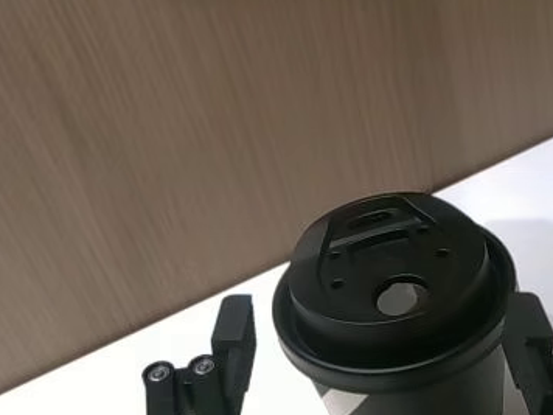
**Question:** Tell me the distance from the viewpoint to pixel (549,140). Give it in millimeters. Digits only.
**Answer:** 465

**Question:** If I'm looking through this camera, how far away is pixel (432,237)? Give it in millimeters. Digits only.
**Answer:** 214

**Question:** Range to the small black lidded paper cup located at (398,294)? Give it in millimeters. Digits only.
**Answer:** 202

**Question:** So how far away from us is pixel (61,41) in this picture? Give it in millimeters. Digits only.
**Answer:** 319

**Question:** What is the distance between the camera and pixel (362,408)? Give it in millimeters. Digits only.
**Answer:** 203

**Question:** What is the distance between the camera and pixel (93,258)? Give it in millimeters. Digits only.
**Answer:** 374

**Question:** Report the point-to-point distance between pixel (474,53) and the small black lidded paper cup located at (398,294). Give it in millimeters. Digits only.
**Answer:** 257

